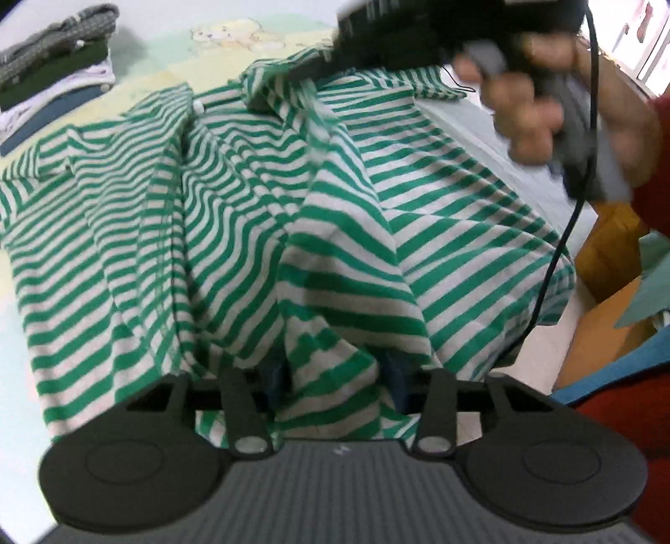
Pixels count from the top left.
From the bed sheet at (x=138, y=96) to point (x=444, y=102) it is 424 millimeters.
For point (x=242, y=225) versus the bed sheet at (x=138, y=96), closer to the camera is point (x=242, y=225).
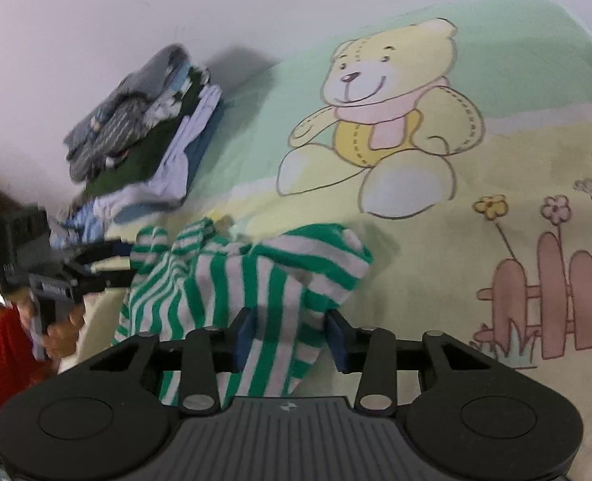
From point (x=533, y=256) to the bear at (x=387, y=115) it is 151 millimeters.
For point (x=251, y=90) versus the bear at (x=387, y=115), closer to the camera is the bear at (x=387, y=115).
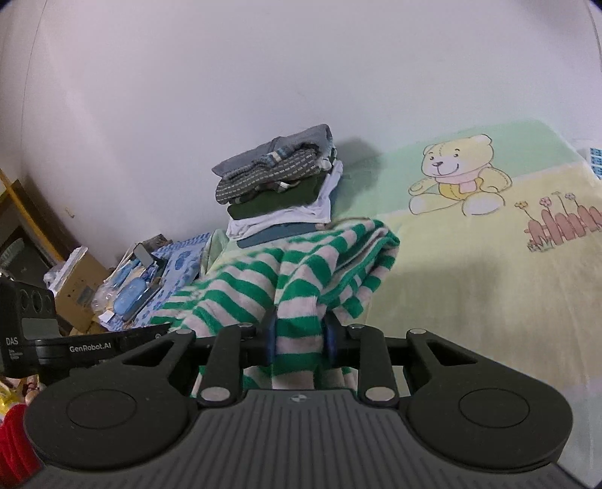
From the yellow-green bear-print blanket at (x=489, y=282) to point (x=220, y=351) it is 276 millimeters.
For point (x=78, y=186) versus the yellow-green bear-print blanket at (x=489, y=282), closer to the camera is the yellow-green bear-print blanket at (x=489, y=282).
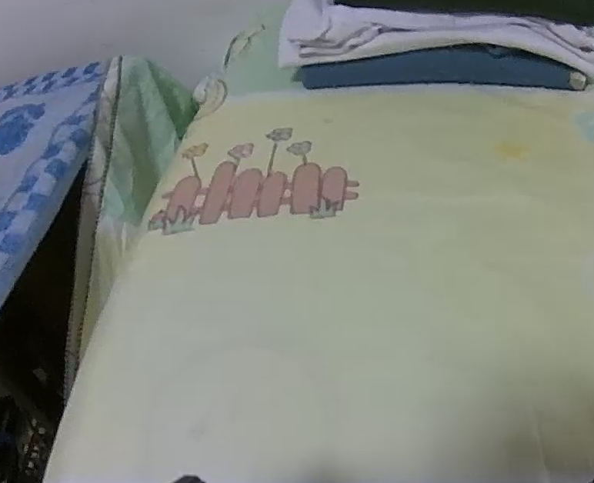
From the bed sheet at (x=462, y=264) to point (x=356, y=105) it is 176 millimeters.
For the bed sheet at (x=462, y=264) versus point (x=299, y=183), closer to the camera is the bed sheet at (x=462, y=264).
